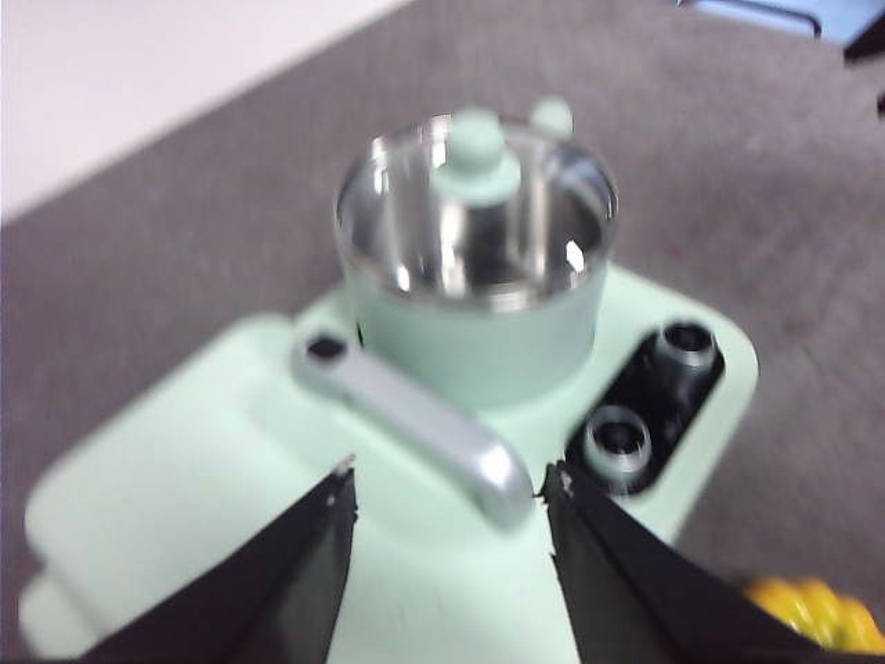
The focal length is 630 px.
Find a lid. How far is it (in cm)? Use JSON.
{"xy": [499, 183], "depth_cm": 32.9}
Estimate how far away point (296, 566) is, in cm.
8.8
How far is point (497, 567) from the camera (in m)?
0.270
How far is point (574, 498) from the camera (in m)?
0.101
